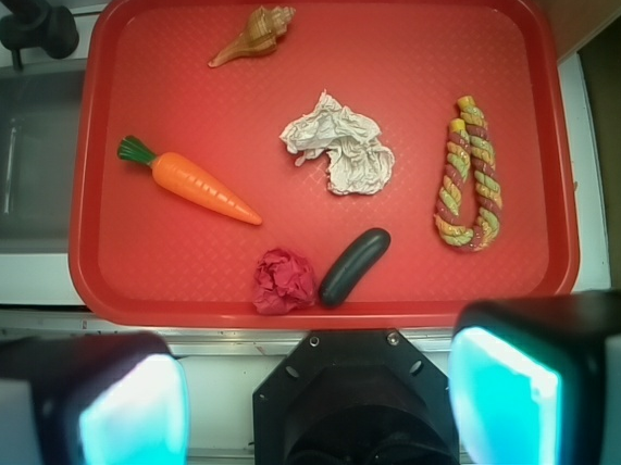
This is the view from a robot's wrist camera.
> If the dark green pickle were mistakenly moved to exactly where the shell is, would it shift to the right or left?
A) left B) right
A)
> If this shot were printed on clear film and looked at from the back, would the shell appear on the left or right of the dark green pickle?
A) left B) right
B)
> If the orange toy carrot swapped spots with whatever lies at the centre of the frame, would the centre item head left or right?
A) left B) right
A)
